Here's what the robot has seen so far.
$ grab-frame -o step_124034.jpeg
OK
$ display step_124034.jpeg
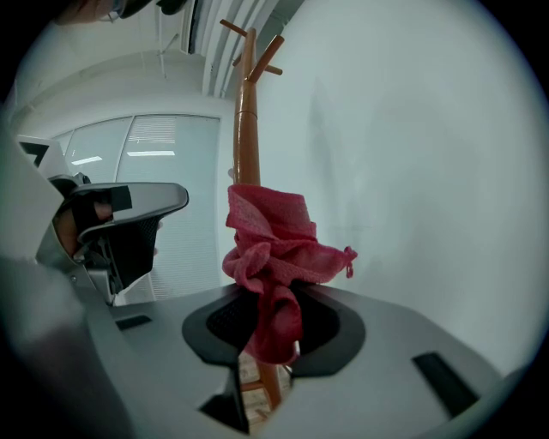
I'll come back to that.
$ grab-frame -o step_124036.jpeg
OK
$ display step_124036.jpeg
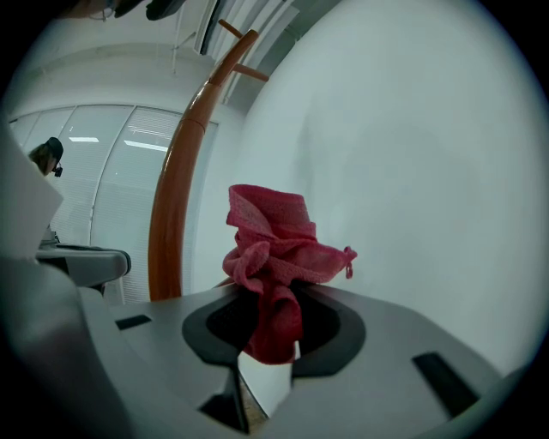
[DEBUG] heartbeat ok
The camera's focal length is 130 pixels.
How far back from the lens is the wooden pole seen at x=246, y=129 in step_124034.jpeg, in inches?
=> It's 5.2 inches away.
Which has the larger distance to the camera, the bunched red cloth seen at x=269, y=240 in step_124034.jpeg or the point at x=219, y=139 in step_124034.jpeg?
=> The point at x=219, y=139 in step_124034.jpeg is farther.
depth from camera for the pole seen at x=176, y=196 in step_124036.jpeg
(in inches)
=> That's 3.6 inches.
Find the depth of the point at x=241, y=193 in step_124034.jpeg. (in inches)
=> I'd say 3.7 inches.
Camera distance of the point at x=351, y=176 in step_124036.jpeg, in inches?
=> Approximately 9.2 inches.
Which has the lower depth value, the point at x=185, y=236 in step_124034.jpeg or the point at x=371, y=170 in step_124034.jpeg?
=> I'd say the point at x=371, y=170 in step_124034.jpeg.
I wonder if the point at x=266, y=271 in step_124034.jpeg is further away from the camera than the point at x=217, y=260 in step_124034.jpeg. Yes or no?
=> no
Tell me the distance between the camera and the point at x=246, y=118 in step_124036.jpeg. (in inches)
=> It's roughly 49.6 inches from the lens.
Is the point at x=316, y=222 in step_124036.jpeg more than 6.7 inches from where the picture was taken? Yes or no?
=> yes
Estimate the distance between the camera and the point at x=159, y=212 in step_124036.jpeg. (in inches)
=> It's about 3.3 inches away.
